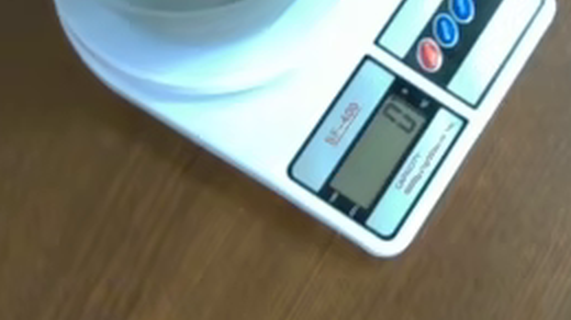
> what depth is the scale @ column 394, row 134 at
roughly 12.6 inches
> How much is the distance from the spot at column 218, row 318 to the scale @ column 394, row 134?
roughly 4.5 inches
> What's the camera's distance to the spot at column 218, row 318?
roughly 12.6 inches
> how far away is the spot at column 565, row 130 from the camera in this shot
roughly 13.1 inches
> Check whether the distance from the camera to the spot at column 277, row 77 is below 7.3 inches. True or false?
false
